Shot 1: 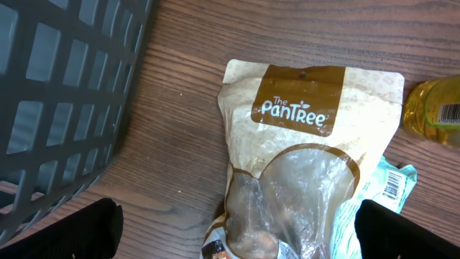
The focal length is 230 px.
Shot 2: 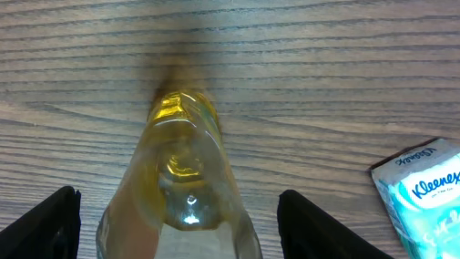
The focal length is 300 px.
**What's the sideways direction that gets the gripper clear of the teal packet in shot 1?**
Left.

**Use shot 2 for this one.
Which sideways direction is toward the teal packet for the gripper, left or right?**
Right.

